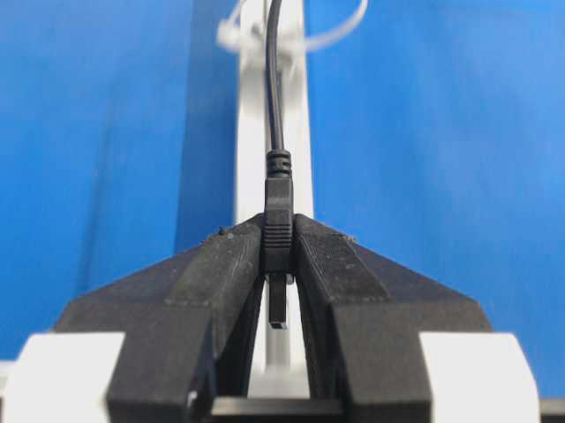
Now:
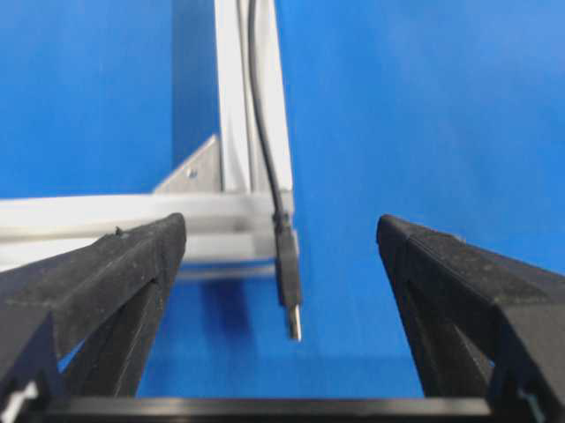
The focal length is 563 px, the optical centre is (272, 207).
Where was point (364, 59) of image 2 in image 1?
[411, 177]
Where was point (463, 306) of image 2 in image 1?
on the gripper
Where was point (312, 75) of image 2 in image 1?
[349, 194]
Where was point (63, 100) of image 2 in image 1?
[43, 209]
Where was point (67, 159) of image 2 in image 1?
[39, 290]
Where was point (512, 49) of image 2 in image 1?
out of view
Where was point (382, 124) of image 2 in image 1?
[431, 264]
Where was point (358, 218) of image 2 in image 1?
hidden
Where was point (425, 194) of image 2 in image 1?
hidden
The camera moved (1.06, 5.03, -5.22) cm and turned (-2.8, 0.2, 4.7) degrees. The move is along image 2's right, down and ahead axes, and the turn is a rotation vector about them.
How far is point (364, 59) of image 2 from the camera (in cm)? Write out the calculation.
Same point in image 1: (411, 177)
Lens distortion: small
Without the rotation = (411, 177) rotated by (2.8, -0.2, -4.7) degrees = (405, 138)
Parallax in y = 138 − 59 = 79 px
Pixels from centre = 138 − 207 = -69 px
Depth = (focal length × move down − pixels from centre × move ahead) / parallax = (563 × 5.03 − (-69) × (-5.22)) / 79 = (2831.89 − 360.18) / 79 = 2471.71 / 79 = 31.3 cm
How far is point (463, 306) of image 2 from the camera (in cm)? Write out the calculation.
Same point in image 1: it moves with the camera, so can't triangulate
Depth by eye ≈ 9.2 cm
